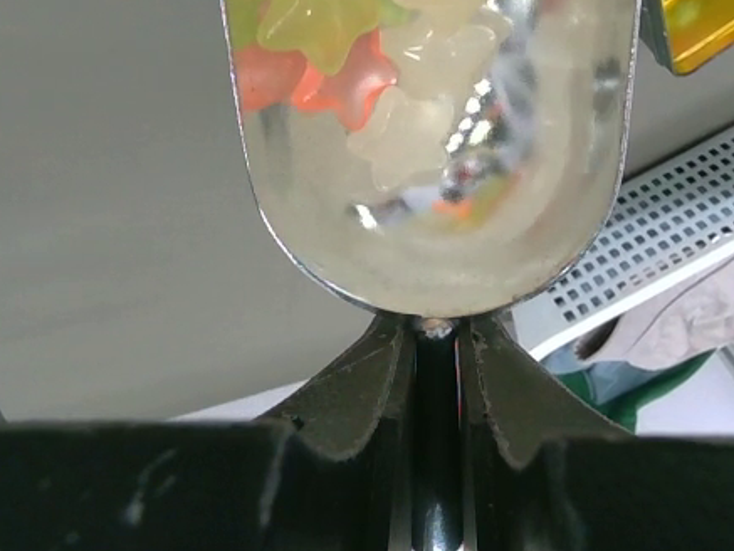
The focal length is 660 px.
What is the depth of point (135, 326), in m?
0.399
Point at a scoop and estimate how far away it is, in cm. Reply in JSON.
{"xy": [434, 98], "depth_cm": 9.7}
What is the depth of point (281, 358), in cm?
51.2
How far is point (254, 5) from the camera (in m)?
0.092
